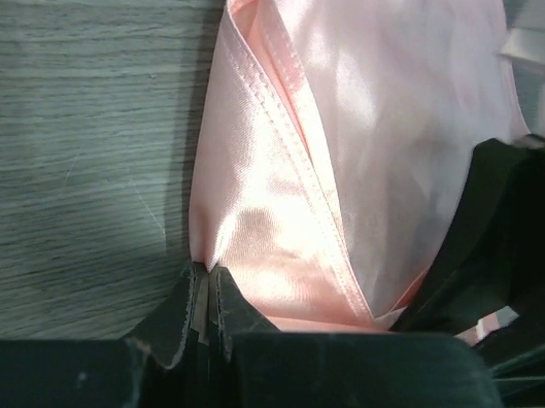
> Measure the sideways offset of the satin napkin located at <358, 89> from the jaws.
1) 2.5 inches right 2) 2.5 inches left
1
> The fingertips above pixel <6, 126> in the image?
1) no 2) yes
1
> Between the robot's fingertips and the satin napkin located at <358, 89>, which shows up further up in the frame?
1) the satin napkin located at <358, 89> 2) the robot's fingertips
1
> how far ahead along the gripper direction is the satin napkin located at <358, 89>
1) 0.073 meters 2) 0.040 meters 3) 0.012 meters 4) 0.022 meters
1
